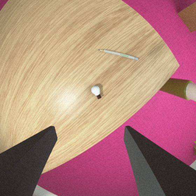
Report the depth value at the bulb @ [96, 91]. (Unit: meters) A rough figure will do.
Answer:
About 0.28m from the camera.
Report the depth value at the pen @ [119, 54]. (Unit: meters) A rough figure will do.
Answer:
About 0.27m from the camera.
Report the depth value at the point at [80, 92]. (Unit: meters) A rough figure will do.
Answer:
About 0.31m from the camera.
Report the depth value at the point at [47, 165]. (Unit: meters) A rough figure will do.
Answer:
About 0.43m from the camera.
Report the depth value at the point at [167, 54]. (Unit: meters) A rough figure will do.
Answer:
About 0.26m from the camera.
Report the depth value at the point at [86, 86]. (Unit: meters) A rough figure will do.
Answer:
About 0.30m from the camera.
